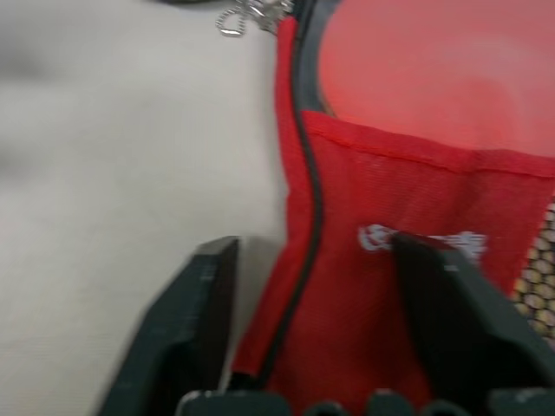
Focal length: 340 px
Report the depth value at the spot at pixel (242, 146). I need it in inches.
About 5 in.
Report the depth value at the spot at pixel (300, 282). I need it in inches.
About 4 in.
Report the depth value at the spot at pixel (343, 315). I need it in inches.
About 4 in.
